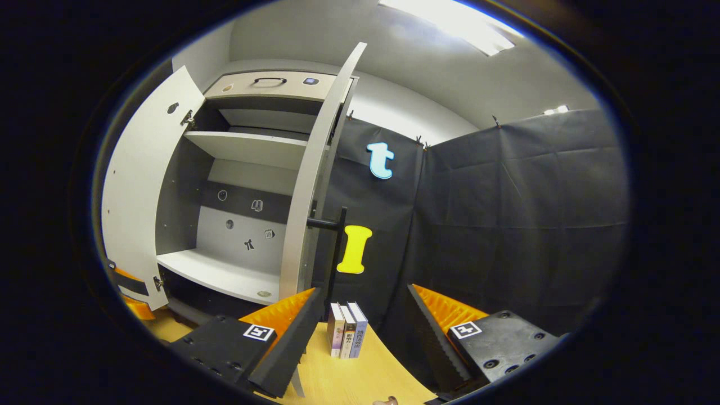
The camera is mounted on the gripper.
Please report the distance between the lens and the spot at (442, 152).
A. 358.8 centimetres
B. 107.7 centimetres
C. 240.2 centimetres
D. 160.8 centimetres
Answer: B.
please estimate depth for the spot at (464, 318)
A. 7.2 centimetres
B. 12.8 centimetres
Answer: A.
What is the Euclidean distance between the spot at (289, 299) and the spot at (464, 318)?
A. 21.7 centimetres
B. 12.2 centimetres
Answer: B.
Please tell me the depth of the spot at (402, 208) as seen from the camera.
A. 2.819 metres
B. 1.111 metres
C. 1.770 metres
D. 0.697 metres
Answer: B.
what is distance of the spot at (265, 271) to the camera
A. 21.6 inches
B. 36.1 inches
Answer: A.
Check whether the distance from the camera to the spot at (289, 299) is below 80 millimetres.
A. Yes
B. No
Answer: B.
